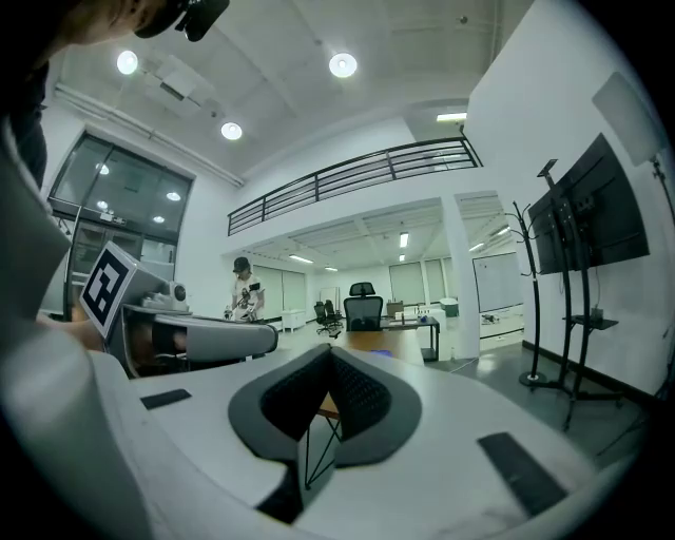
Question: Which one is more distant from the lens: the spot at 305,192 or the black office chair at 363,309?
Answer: spot at 305,192

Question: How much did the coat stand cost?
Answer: Can't tell from the photo.

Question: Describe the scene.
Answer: A fisheye view shows a bright, white-walled room with a high ceiling, round lights and a dark-railed upper level. A gripper fills the foreground, and a person in a cap stands further back on the left. Office chairs and desks are in the middle, with a large panel on a stand to the right.

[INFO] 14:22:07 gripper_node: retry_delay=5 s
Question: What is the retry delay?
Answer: 5 s

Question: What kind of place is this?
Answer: It looks like an indoor office or lab space with a high ceiling.

